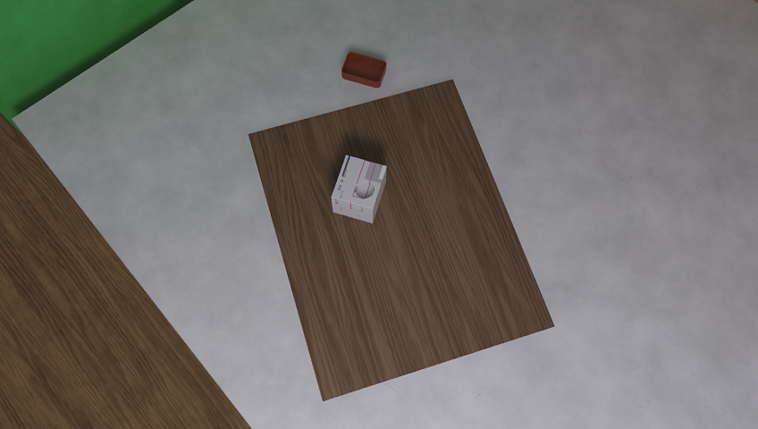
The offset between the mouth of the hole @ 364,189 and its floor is 0.011 m.
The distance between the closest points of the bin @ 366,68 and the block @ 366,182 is 0.157 m.
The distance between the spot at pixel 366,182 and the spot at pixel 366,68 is 0.233 m.
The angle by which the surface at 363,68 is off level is 0 degrees.
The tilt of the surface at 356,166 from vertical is 90 degrees.
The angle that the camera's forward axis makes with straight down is 21 degrees.
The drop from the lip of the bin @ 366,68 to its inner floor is 0.014 m.
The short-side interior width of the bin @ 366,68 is 0.039 m.
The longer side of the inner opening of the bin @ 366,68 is 0.062 m.
